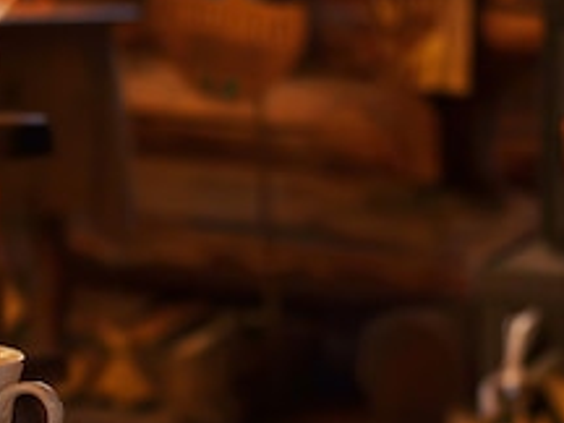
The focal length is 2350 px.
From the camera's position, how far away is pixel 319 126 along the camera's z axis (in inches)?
167

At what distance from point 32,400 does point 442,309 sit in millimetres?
1771

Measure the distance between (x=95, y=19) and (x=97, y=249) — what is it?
812mm

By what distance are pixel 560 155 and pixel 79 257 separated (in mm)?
1363

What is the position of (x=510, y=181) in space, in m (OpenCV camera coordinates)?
(0.40, -0.05, 4.12)

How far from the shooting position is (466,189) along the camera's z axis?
4.14 m

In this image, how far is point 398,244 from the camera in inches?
164

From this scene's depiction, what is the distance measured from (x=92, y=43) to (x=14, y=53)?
0.48 feet

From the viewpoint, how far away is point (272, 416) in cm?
421

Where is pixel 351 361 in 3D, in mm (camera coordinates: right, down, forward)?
(129, 280, 4379)

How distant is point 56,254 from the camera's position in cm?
400

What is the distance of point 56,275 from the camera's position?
158 inches

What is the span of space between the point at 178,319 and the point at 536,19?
0.86 meters

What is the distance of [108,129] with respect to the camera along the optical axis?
3.82 metres

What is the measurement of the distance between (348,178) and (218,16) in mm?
393

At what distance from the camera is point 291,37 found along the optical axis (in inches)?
159

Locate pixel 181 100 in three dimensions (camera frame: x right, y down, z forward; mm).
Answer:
(-188, -207, 4377)

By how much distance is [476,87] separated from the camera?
406 cm
